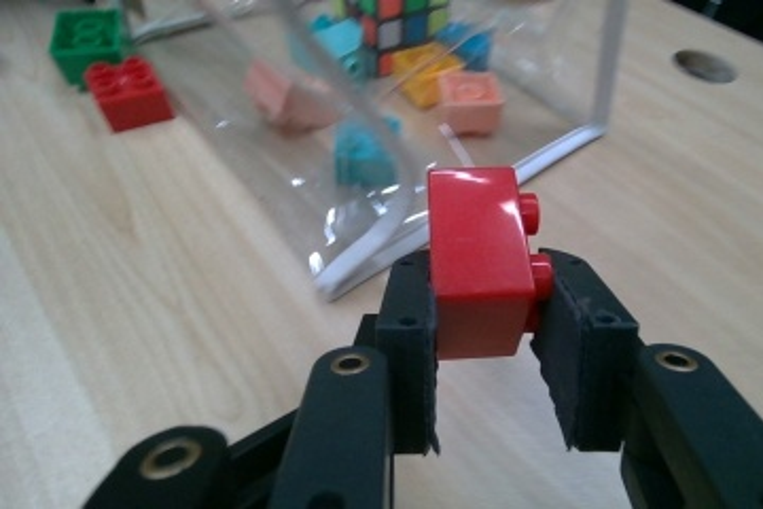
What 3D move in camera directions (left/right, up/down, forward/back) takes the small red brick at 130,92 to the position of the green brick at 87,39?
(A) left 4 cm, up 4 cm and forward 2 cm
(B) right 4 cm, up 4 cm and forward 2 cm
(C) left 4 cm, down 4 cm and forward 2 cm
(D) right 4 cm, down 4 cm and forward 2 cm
(A) left 4 cm, up 4 cm and forward 2 cm
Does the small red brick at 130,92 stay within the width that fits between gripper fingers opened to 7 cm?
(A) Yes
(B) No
(A) Yes
